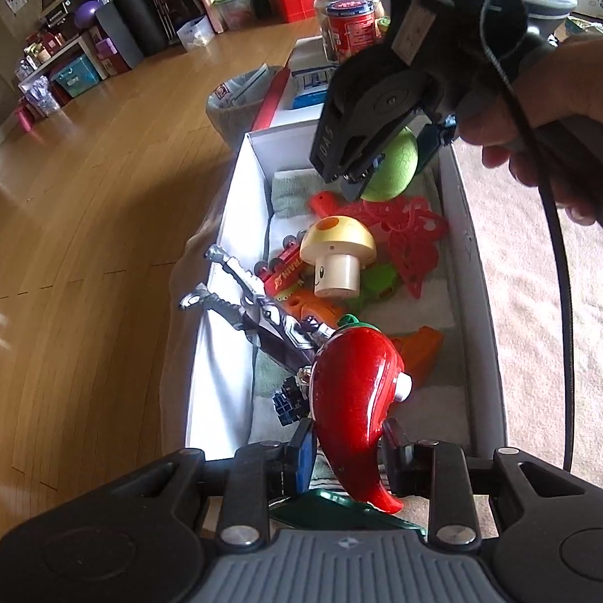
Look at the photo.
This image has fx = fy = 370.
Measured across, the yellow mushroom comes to 5.3 cm.
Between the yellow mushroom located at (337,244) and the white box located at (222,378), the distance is 14.0 cm.
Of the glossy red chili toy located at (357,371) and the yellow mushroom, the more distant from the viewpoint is the yellow mushroom.
